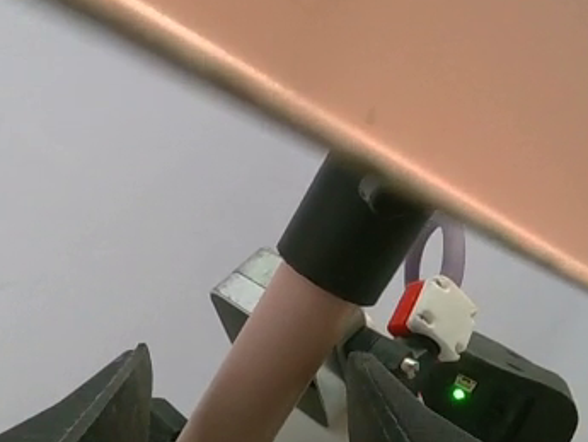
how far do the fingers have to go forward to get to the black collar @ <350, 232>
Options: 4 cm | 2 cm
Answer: 2 cm
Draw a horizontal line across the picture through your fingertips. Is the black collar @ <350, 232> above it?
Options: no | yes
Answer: yes
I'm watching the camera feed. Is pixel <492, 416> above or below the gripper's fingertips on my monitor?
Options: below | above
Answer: below
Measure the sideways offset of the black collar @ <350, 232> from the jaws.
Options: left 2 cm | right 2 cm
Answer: right 2 cm
